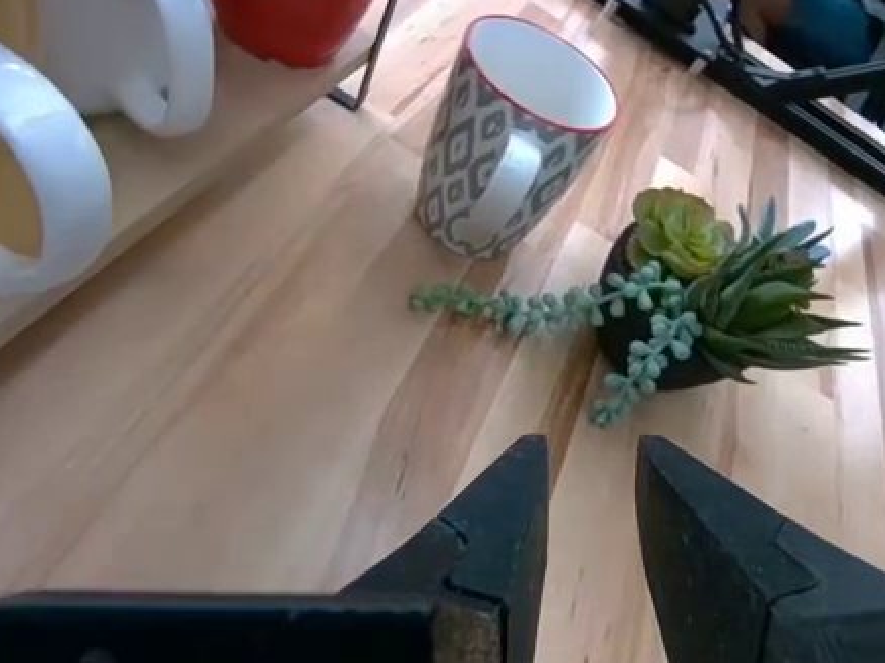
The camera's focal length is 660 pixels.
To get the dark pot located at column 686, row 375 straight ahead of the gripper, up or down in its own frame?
down
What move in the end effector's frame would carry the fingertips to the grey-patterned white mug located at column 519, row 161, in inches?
left: 0.8 inches, then up: 1.4 inches, then forward: 8.1 inches
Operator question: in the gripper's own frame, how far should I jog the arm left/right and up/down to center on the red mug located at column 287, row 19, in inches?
left: 5.1 inches, then up: 3.8 inches
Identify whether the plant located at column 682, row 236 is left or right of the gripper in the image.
right
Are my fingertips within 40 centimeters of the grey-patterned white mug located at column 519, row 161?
yes
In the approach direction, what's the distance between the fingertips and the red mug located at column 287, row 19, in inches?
9.7 inches
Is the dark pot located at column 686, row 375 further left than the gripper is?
no
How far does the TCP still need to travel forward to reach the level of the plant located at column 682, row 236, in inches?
9.8 inches
